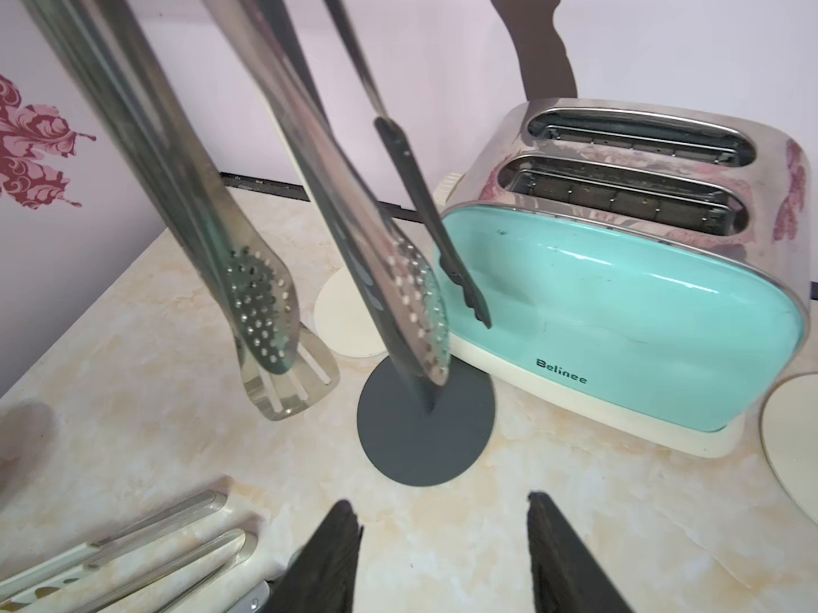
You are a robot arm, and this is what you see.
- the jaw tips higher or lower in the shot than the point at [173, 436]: lower
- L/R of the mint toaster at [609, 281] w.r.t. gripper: right
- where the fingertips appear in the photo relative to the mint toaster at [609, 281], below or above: below
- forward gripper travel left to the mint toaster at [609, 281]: 0.15 metres
